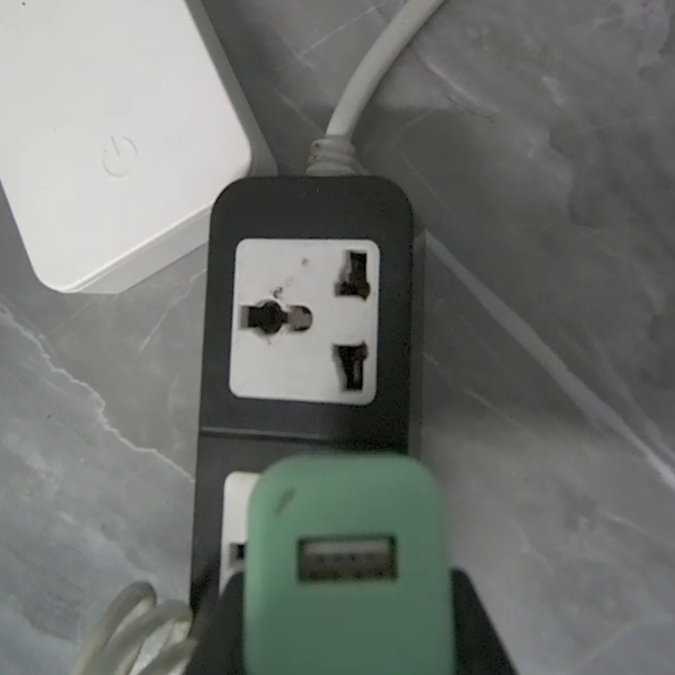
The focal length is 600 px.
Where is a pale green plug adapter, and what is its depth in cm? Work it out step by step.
Position in the image: (349, 593)
Endpoints: (243, 636), (452, 629)
Span in pixels = sqrt((452 - 243)^2 + (636 - 629)^2) = 209 px
Physical span: about 2.6 cm
Depth = focal length * physical span / span in pixels = 600 * 2.6 / 209 = 7.5 cm
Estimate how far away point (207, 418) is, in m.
0.139
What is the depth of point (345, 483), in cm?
8.0
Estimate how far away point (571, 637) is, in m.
0.146
